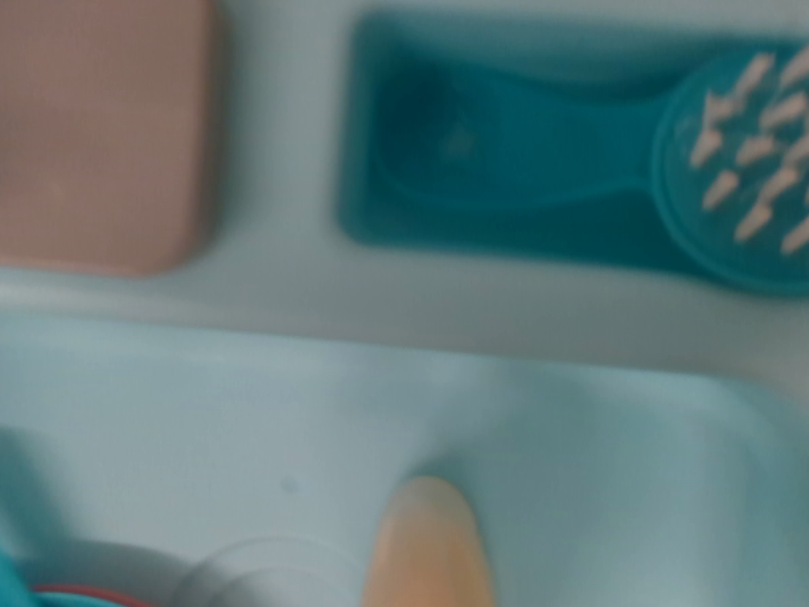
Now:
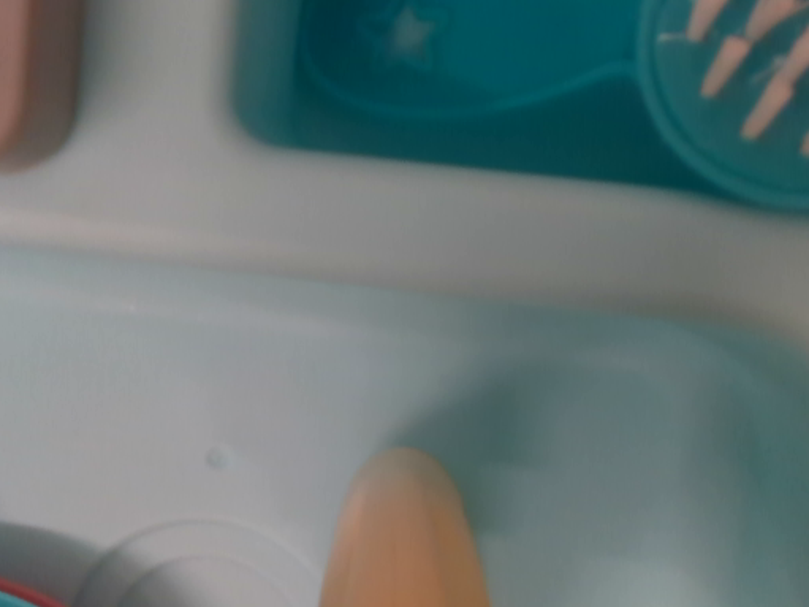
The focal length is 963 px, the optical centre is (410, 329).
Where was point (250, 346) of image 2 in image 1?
[319, 389]
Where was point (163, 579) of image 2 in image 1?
[244, 588]
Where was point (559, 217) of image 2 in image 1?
[593, 300]
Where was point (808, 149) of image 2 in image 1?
[785, 249]
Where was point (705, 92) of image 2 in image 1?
[705, 207]
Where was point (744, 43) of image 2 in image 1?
[734, 173]
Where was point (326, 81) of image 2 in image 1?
[394, 179]
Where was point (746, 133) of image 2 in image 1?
[737, 238]
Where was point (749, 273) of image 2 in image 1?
[740, 342]
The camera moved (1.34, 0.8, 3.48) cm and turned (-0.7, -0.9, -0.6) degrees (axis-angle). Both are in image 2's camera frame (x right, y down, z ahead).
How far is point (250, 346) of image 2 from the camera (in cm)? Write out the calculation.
In image 1: (319, 389)
Lens distortion: small
Corrected for the turn = (319, 389) rotated by (0.7, 0.9, 0.6) degrees = (334, 376)
Shift in x = 334 - 250 = 84 px
Pixels from centre = 334 - 410 = -76 px
Depth = (focal length · move right - pixels from centre · move ahead) / shift = (963 · 1.34 - (-76) · 3.48) / 84 = (1290.42 - (-264.48)) / 84 = 1554.9 / 84 = 18.5 cm
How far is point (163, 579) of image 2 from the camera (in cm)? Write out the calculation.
In image 1: (244, 588)
Lens distortion: small
Corrected for the turn = (244, 588) rotated by (0.7, 0.9, 0.6) degrees = (257, 573)
Shift in x = 257 - 163 = 94 px
Pixels from centre = 257 - 410 = -153 px
Depth = (focal length · move right - pixels from centre · move ahead) / shift = (963 · 1.34 - (-153) · 3.48) / 94 = (1290.42 - (-532.44)) / 94 = 1822.86 / 94 = 19.4 cm
